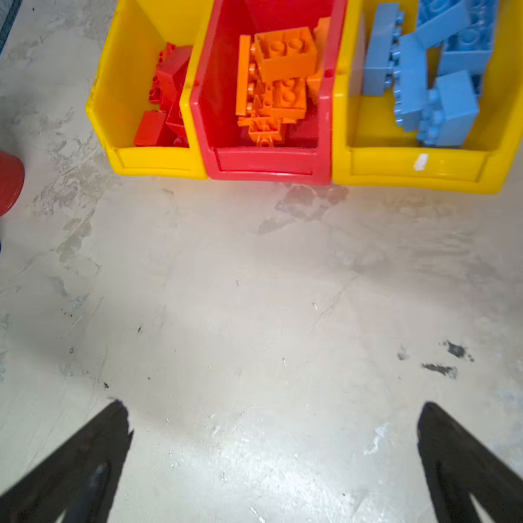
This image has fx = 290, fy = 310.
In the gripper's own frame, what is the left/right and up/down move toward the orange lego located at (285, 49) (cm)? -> Shift 0.8 centimetres right and 12.6 centimetres up.
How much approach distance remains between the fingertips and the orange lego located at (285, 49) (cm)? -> Close to 24.3 centimetres.
